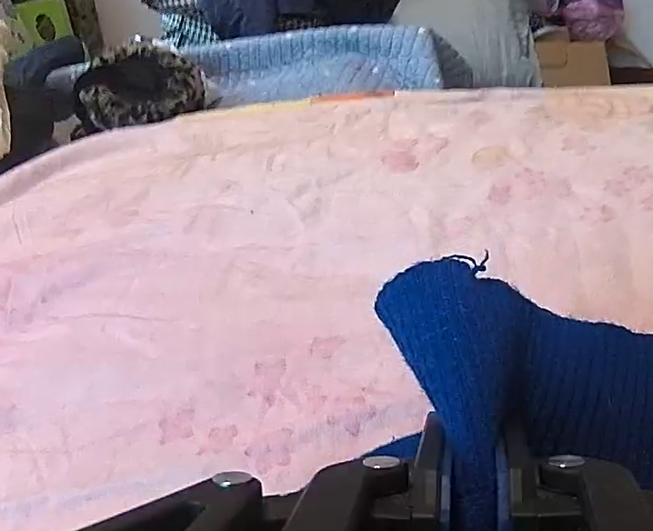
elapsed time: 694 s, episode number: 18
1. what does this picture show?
a robot-style gripper holding a piece of blue ribbed knitwear above a pink floral sheet, with a pile of fabrics and other stuff in the background.
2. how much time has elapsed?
694 seconds have elapsed.
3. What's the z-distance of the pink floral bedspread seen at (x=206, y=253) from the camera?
42.1cm
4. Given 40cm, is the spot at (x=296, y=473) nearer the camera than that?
yes
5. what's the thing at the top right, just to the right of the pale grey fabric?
a cardboard box
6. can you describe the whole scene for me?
a black gripper is holding a blue ribbed knit item over a pink sheet with a faded floral pattern. behind it there's a clutter of fabrics, including a light blue quilted piece and something leopard print, with a cardboard box off to the right.
